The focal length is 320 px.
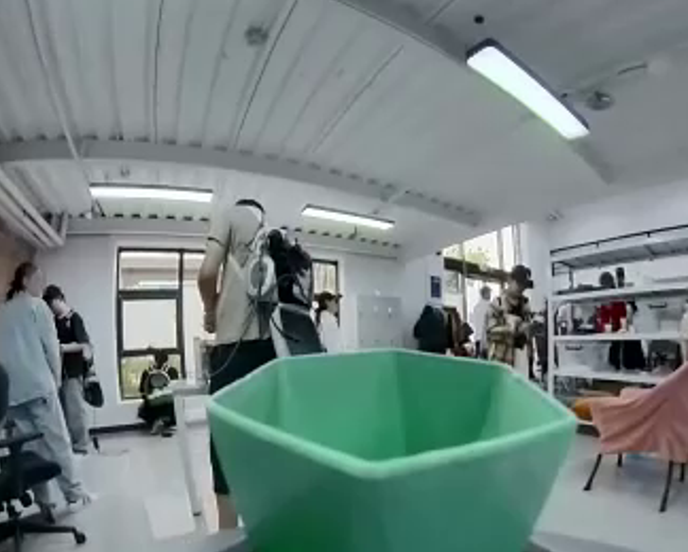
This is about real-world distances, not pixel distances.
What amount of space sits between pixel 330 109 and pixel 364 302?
3323 millimetres

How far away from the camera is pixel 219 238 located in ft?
4.854

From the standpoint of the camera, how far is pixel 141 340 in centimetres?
441.4

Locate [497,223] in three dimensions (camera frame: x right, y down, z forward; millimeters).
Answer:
(2226, -851, 4535)

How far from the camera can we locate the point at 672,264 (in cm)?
263.6

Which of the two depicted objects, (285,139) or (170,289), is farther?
(170,289)

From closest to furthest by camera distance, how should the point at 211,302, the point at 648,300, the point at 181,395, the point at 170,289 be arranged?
the point at 211,302 < the point at 181,395 < the point at 648,300 < the point at 170,289

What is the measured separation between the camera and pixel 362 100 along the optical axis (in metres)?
2.653

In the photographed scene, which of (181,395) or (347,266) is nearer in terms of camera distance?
(181,395)

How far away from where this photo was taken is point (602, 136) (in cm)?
258.2

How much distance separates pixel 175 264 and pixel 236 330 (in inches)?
162.27

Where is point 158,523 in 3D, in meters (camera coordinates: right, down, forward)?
(-1.162, 1.355, 1.393)

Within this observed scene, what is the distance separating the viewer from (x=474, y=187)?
3948 mm

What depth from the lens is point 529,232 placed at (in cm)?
634.6

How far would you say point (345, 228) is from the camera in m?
5.440

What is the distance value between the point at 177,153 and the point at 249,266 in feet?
7.550

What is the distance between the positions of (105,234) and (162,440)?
307.5cm
